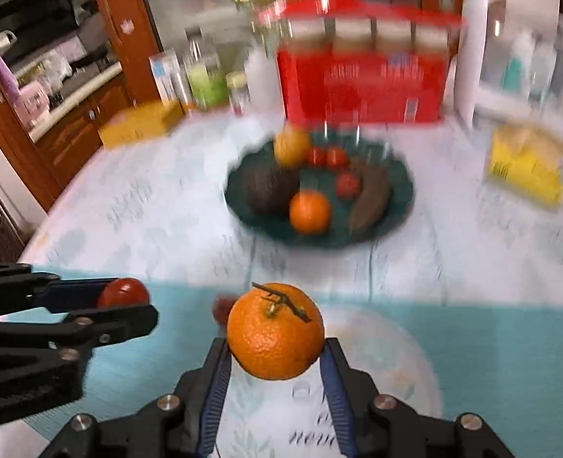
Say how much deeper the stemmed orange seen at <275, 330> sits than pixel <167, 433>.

About 45 millimeters further away.

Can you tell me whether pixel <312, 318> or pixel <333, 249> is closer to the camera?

That's pixel <312, 318>.

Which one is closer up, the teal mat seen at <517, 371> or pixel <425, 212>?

Closer: the teal mat seen at <517, 371>

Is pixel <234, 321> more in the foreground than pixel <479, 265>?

Yes.

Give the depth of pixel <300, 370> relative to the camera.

109 millimeters or so.

